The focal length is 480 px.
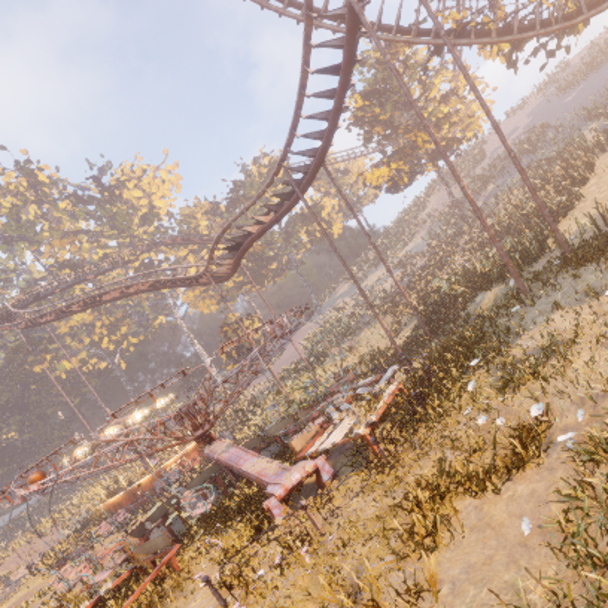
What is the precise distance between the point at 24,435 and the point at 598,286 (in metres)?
70.1

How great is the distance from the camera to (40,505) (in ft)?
247

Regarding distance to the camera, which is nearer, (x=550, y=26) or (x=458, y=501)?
(x=458, y=501)

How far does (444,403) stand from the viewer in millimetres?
10551

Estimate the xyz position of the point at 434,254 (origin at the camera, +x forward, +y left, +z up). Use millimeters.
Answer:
(41839, -11692, 4208)

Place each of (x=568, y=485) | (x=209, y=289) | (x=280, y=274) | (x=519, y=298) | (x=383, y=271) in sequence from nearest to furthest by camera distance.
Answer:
(x=568, y=485) → (x=519, y=298) → (x=383, y=271) → (x=280, y=274) → (x=209, y=289)

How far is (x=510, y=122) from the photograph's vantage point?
65.4 metres

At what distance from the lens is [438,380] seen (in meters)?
11.5

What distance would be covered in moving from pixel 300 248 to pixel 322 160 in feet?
129

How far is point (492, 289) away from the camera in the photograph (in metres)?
18.8

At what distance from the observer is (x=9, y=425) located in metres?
63.9

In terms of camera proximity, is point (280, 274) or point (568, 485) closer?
point (568, 485)

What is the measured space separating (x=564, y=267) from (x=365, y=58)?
100ft

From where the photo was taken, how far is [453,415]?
32.2 feet

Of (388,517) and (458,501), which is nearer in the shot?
(458,501)

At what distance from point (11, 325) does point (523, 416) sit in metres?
43.5

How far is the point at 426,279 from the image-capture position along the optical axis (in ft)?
114

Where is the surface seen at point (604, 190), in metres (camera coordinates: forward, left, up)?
(22.91, -14.96, 5.59)

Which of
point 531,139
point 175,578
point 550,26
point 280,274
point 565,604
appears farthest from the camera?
point 280,274

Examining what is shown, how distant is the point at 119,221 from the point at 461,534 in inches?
2551

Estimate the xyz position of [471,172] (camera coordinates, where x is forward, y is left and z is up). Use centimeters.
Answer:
(5600, -1984, 1507)

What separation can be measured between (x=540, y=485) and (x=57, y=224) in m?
76.2

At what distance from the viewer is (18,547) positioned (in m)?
43.4
